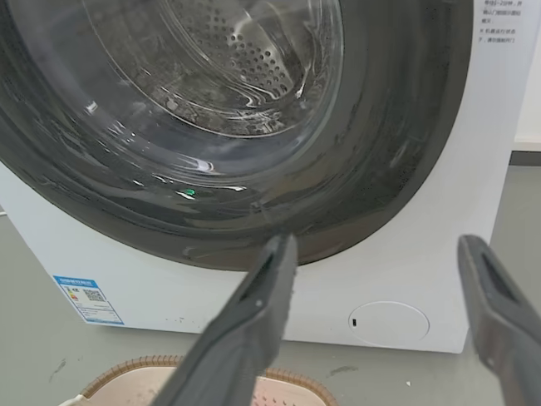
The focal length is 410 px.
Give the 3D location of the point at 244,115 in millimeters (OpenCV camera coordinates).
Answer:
(-26, -96, 472)

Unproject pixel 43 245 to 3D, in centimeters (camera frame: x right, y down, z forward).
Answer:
(-30.9, 6.1, 64.8)

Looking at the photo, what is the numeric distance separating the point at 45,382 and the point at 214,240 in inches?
17.63

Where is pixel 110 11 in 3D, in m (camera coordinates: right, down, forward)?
(-0.149, -0.182, 0.440)

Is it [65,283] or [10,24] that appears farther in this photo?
[65,283]

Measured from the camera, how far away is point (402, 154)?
0.34 meters

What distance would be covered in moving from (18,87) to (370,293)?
441 millimetres

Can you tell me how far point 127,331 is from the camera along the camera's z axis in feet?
2.53

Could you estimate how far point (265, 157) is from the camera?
1.493 feet

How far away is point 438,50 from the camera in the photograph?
284 mm

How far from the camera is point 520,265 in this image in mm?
707

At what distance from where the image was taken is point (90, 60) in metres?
0.47

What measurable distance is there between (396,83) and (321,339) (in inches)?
17.07

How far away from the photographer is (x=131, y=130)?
49.1cm

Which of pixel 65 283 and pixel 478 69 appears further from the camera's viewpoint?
pixel 65 283

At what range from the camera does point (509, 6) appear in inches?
11.31

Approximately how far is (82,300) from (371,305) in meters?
0.46

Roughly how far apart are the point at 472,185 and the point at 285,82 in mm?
220

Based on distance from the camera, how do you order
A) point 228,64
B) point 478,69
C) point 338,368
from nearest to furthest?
point 478,69, point 228,64, point 338,368

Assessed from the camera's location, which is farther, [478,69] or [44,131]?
[44,131]

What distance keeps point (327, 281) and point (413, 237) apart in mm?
139

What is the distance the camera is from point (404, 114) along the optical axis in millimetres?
327

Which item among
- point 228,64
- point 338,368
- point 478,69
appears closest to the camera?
point 478,69
